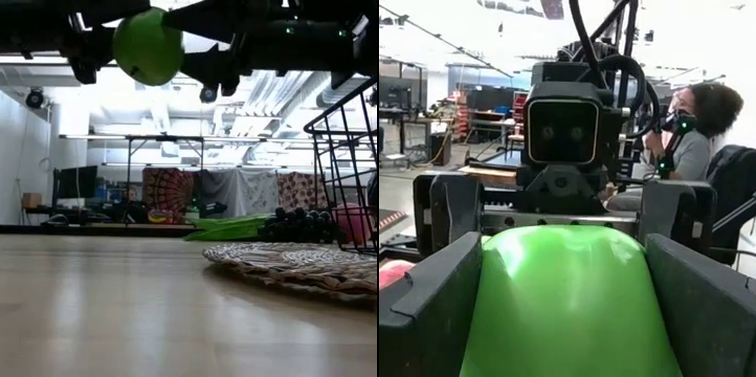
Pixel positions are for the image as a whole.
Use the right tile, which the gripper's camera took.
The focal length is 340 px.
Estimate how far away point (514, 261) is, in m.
0.097
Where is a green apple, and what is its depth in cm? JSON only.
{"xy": [569, 305], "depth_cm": 8.6}
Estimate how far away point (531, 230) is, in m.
0.106
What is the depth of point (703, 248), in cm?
19.6
